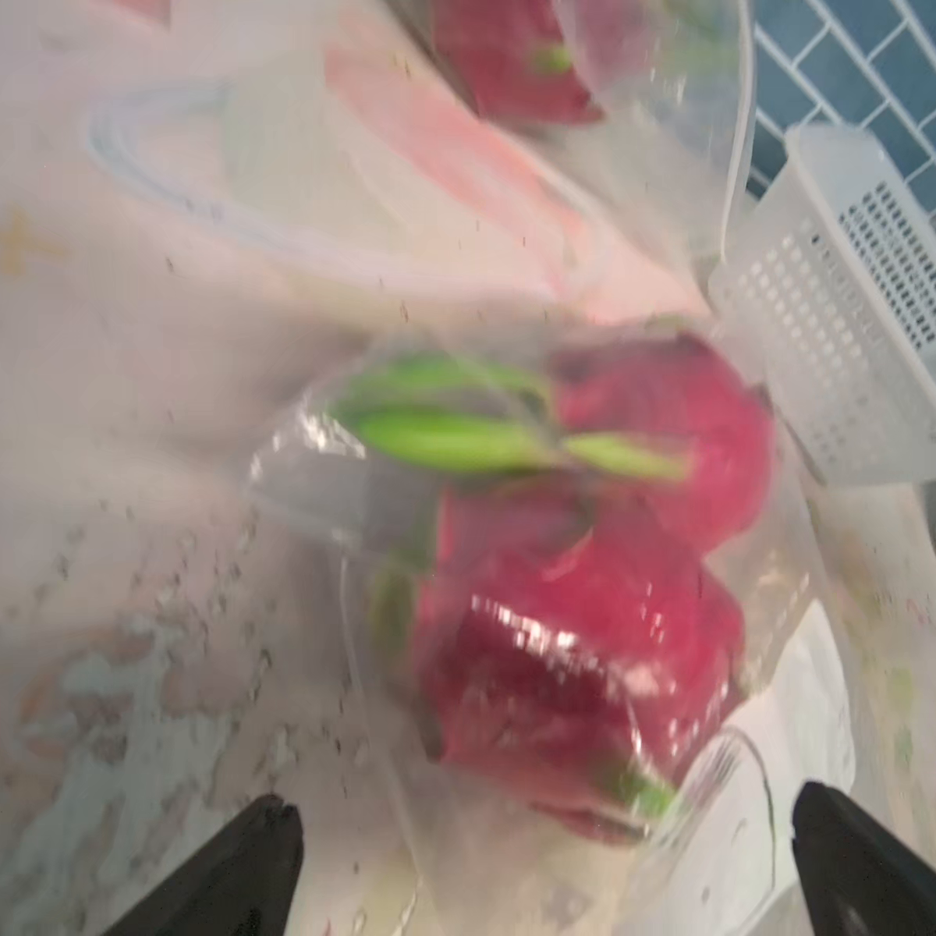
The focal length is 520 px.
sideways alignment to the white perforated plastic basket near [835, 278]: 19 centimetres right
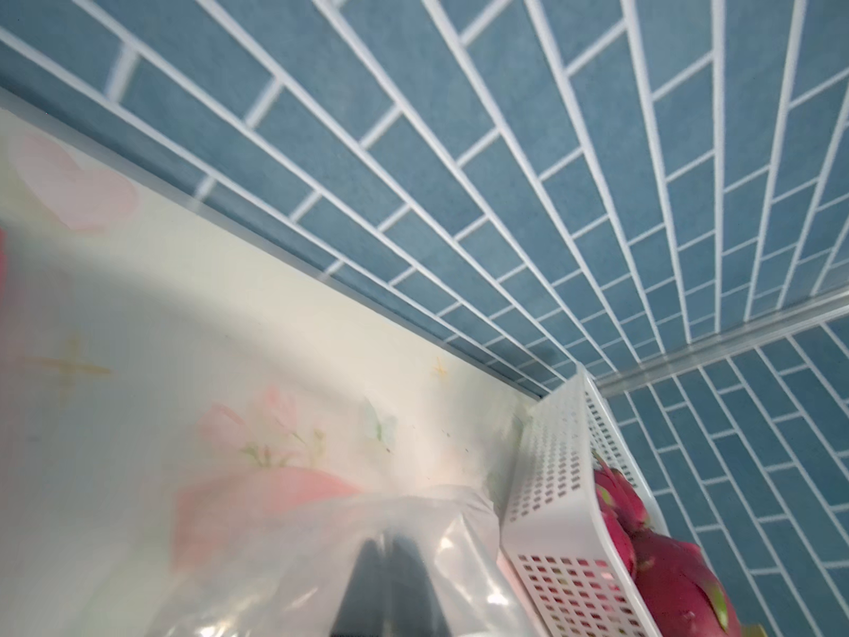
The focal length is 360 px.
sideways alignment to the white basket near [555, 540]: 14 centimetres right
